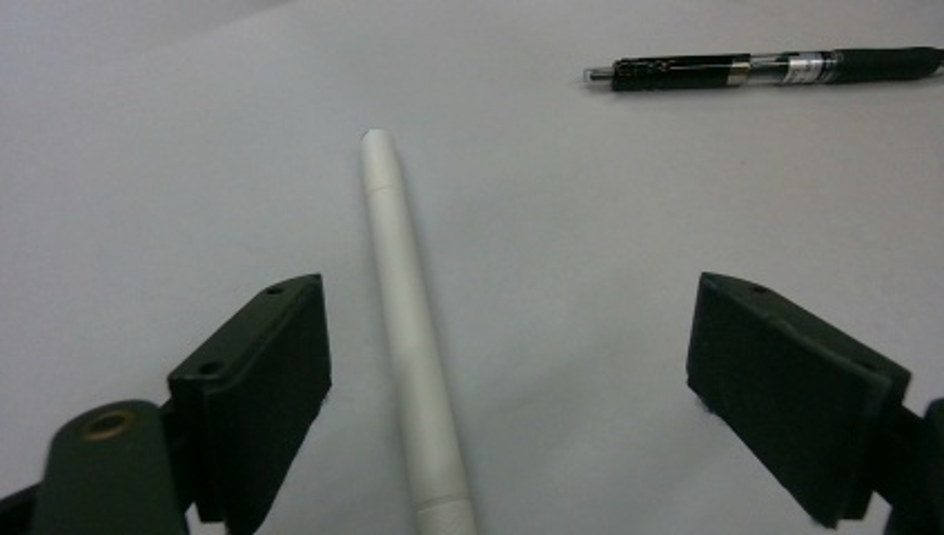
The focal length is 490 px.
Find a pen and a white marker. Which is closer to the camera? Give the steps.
Pen: pixel (851, 65), depth ~ 18.4 cm
White marker: pixel (428, 429), depth ~ 12.0 cm
Compare the depths: 12.0 < 18.4
Answer: white marker
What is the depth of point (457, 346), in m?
0.135
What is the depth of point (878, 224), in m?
0.157
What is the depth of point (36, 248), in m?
0.152
